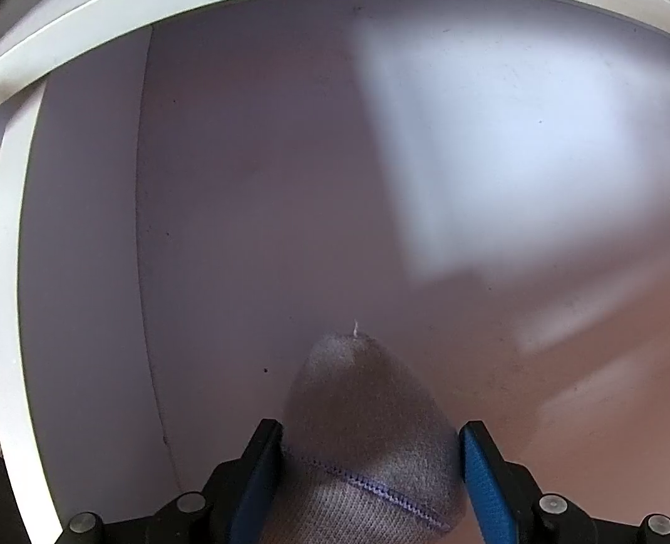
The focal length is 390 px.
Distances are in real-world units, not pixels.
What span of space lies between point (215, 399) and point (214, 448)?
0.019 m

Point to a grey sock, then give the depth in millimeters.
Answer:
[367, 472], 92 millimeters

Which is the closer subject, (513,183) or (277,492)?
(277,492)

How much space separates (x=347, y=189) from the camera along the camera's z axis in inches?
5.62

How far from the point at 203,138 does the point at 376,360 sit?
0.373 feet

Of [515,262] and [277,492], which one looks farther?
[515,262]

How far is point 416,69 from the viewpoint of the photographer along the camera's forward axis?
0.504 ft

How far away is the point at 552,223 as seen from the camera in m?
0.139

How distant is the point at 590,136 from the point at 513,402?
0.431 feet

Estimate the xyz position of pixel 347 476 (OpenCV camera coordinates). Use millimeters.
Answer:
(3, 54, 92)

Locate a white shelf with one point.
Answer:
(79,241)

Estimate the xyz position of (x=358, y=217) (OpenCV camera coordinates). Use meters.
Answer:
(0.008, -0.020, 0.141)

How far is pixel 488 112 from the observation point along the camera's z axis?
149mm

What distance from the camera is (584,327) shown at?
0.429 ft

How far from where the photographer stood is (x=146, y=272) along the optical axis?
0.140m

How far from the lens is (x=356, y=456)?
0.312ft

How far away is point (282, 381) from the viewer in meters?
0.131

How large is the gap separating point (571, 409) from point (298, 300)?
11.5cm
